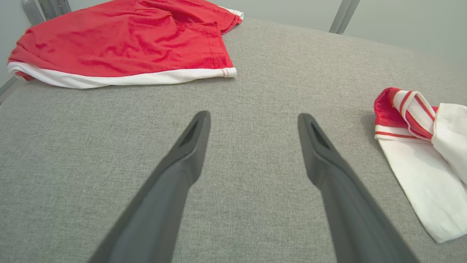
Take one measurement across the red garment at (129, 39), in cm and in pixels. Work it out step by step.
Actual size ≈ 28.1 cm
Endpoints: (15, 46), (221, 35)
Apparent size = sqrt((221 - 15)^2 + (46 - 35)^2) = 206 px
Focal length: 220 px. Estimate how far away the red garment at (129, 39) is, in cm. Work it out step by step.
Depth = focal length * actual size / apparent size = 220 * 28.1 / 206 = 30.0 cm
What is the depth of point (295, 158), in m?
0.233
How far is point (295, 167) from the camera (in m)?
0.227
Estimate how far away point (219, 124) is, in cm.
24.6
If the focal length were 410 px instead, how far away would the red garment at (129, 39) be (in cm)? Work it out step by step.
Depth = focal length * actual size / apparent size = 410 * 28.1 / 206 = 55.9 cm
